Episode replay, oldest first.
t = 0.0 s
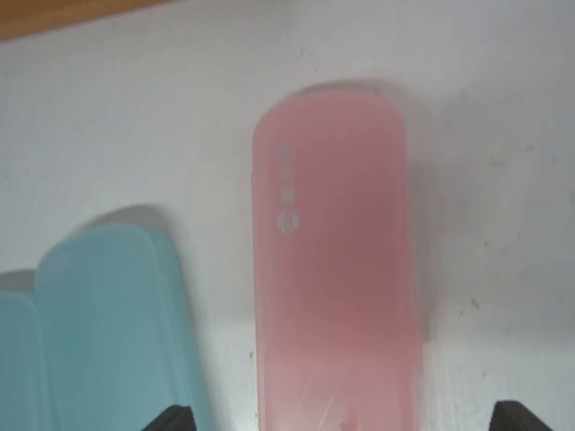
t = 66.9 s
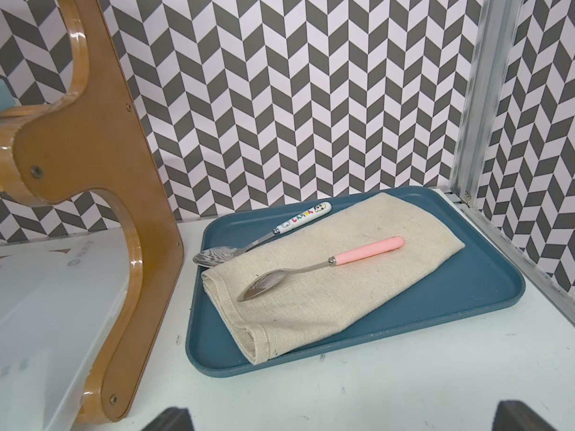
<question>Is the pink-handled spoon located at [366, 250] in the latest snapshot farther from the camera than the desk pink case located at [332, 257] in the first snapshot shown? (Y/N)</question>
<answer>Y</answer>
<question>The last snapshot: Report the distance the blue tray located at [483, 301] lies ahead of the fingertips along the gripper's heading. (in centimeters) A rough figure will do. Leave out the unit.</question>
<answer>18</answer>
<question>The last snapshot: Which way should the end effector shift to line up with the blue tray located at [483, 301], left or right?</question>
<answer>right</answer>
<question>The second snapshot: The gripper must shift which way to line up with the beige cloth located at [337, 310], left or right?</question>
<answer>right</answer>
